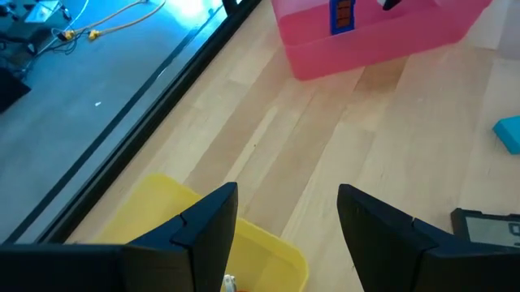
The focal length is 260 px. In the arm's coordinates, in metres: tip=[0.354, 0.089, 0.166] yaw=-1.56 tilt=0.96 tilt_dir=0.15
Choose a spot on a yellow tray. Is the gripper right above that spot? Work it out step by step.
Yellow tray: pixel (166, 199)
Where the gripper would land: (309, 269)
Error right in the picture ≈ -0.148 m
Error up in the picture ≈ 0.073 m
Picture right, in the arm's axes = (cos(yaw), sin(yaw)) = (cos(-1.56), sin(-1.56)) = (0.011, -1.000)
Picture up, in the arm's axes = (-sin(yaw), cos(yaw)) = (1.000, 0.011)
Move = error right × picture right + error up × picture up = -0.148 × (0.011, -1.000) + 0.073 × (1.000, 0.011) = (0.071, 0.149) m
Target = tip + move = (0.354, 0.089) + (0.071, 0.149) = (0.425, 0.238) m
Length of the move = √(0.071² + 0.149²) = 0.165 m
Lined up (within 0.02 m)? 0.165 ≥ 0.02, so no
